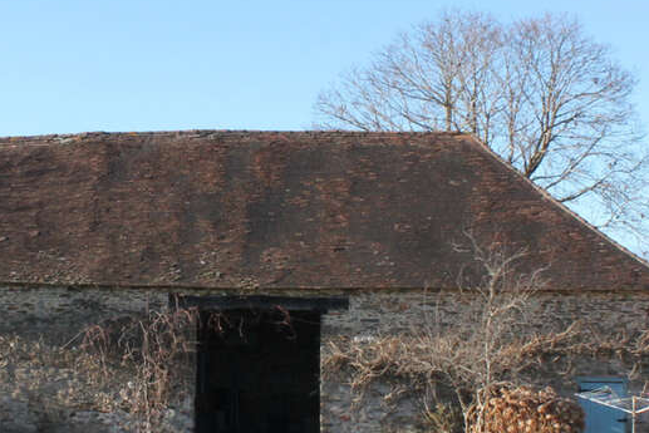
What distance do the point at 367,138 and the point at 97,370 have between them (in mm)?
8104

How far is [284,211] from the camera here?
76.3 ft

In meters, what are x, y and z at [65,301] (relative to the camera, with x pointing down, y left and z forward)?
(1.50, 4.52, 20.96)

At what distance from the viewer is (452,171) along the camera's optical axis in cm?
2455

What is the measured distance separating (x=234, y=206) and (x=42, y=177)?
4.20m

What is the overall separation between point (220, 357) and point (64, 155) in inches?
215

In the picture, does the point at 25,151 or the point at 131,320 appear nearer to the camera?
the point at 131,320

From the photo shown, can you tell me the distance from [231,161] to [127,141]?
2441mm

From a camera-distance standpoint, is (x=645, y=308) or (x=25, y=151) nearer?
(x=645, y=308)

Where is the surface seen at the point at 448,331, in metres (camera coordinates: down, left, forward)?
(1.96, -2.08, 21.01)

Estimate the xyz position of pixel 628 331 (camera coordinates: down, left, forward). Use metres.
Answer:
(1.96, -5.08, 21.34)

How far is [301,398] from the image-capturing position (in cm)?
2596

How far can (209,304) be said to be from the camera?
69.2 ft

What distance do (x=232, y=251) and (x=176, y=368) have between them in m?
2.39

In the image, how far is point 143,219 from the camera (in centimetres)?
2285

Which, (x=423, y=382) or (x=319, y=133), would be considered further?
(x=319, y=133)

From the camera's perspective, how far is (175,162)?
2489 cm

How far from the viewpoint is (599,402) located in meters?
21.2

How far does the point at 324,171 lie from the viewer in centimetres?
2463

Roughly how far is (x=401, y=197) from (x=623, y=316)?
4712 mm

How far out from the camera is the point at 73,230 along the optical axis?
22.4m
